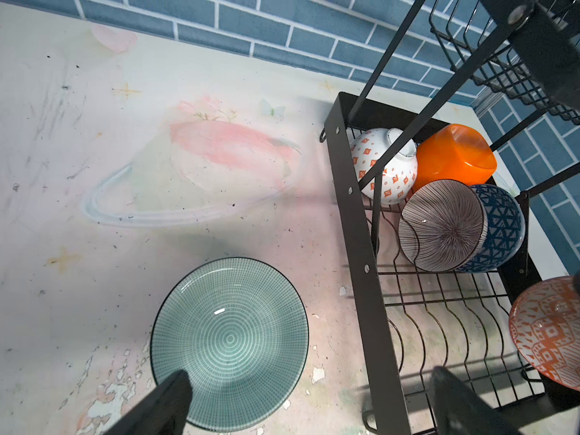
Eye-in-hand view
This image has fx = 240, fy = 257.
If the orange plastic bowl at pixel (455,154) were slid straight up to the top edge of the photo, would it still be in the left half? No
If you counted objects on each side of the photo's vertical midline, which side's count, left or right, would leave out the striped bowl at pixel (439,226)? Left
